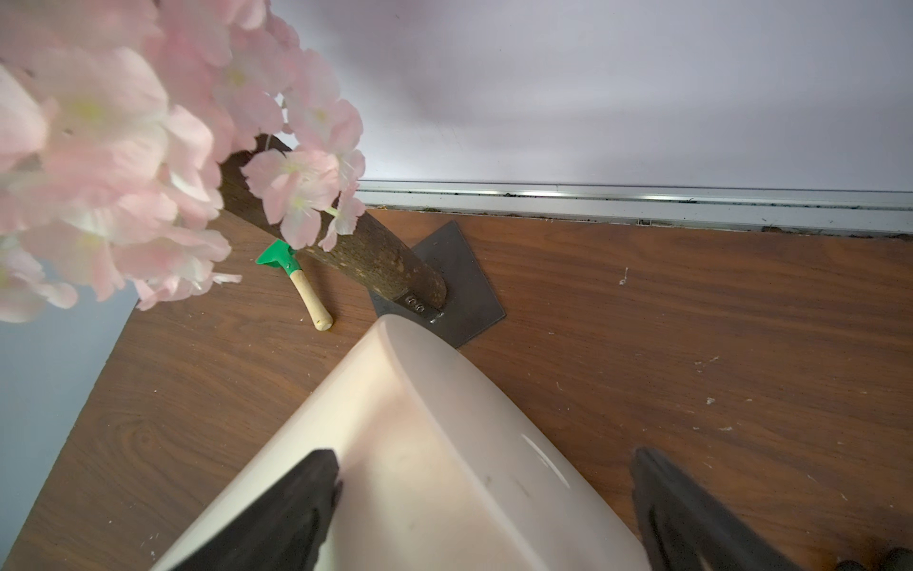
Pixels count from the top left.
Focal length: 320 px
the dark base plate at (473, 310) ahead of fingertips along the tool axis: 25.9 centimetres.
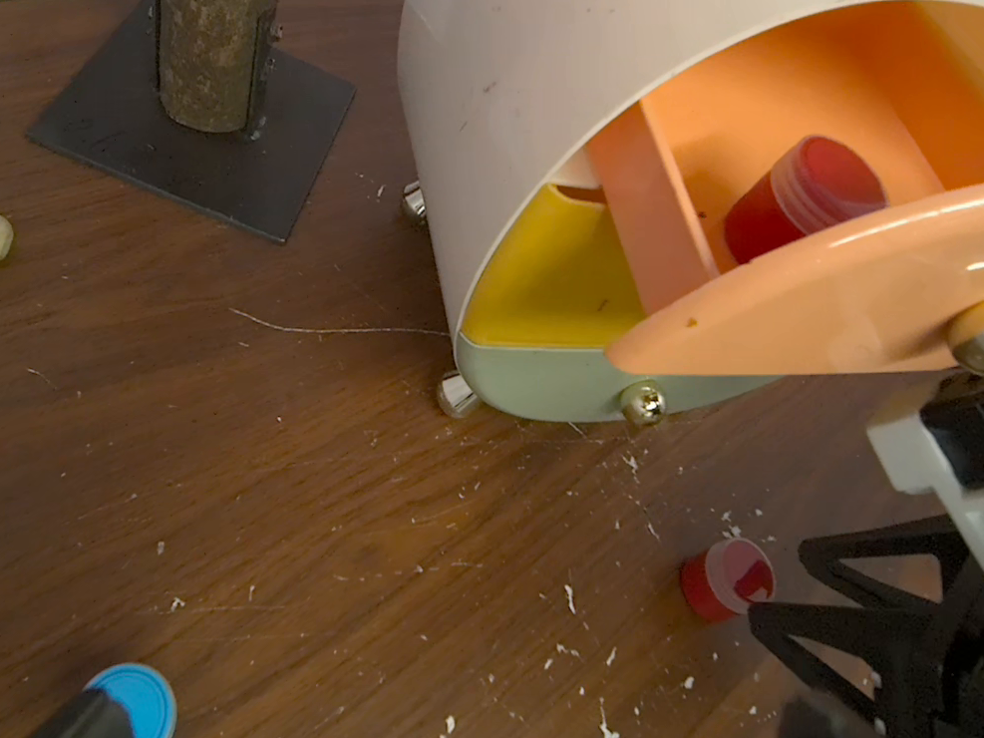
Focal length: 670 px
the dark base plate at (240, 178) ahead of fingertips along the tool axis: 32.1 centimetres.
